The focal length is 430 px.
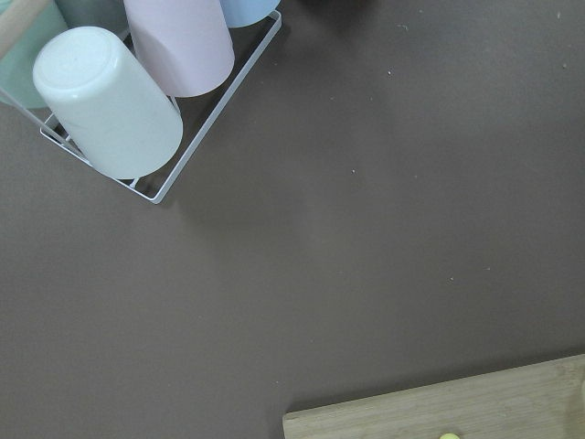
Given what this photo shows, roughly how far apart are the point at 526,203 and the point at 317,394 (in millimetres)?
262

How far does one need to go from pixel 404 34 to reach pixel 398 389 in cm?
34.5

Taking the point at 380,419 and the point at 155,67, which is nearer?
the point at 155,67

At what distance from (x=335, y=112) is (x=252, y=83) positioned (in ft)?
0.286

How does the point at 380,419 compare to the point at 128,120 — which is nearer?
the point at 128,120

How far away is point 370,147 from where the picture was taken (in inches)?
16.15

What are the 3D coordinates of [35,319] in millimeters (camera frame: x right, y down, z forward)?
(-226, 86, 372)

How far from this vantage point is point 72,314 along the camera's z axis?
1.226 feet

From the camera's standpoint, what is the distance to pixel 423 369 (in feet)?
1.208

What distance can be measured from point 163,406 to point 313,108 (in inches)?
11.93

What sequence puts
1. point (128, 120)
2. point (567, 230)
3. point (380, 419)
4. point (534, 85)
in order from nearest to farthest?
point (128, 120) → point (380, 419) → point (567, 230) → point (534, 85)

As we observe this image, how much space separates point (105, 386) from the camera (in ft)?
1.186

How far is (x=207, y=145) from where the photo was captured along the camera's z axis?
0.408m

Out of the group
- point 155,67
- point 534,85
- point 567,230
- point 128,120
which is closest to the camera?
point 128,120

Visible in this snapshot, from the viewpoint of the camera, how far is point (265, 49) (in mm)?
430

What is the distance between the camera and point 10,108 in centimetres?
41.2

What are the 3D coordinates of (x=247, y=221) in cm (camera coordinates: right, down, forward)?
(-4.2, 0.0, 39.3)

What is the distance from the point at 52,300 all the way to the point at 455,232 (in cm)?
36.9

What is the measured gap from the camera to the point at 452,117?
1.371ft

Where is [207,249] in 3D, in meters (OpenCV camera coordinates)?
(-0.077, 0.025, 0.387)

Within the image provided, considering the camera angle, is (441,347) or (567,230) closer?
(441,347)

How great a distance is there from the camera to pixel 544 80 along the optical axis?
42.8 centimetres

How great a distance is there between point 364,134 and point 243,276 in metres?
0.178
